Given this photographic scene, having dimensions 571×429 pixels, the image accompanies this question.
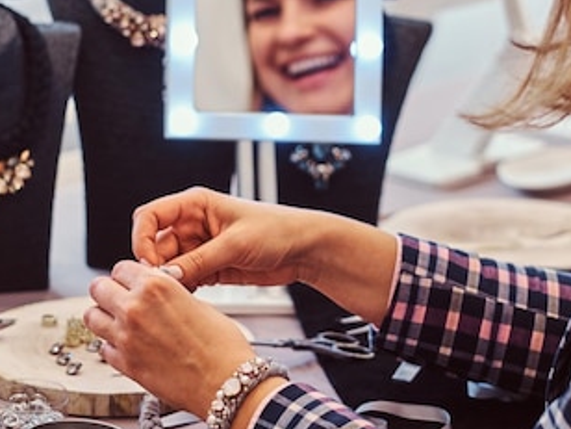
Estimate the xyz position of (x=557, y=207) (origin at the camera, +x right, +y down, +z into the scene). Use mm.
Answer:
(271, -7, 1722)

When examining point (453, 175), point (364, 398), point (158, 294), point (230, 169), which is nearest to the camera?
point (158, 294)

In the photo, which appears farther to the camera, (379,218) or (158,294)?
(379,218)

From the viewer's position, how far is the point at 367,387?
1.32 metres

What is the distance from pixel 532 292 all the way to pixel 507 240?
15.9 inches

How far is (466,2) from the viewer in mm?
2049

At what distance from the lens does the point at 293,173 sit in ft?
5.13

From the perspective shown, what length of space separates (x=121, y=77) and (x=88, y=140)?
0.22 ft

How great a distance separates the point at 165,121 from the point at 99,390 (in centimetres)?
31

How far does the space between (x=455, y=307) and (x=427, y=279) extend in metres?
0.03

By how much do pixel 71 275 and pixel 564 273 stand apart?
475 mm

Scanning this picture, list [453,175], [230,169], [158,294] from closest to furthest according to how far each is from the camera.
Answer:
[158,294] → [230,169] → [453,175]

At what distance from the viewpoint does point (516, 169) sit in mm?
1921

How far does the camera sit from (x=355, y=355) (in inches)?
53.8

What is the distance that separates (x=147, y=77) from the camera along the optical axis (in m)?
1.52

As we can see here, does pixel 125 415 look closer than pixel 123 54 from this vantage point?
Yes

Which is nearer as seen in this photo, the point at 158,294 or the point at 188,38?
the point at 158,294

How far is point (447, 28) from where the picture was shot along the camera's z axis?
3.46 metres

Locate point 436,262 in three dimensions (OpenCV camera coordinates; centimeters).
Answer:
(11, 3, 125)

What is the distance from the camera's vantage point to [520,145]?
205 cm

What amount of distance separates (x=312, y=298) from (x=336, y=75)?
19 cm

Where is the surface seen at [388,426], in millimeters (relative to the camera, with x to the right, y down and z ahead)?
(74, 152, 1249)

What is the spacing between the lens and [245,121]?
4.80ft
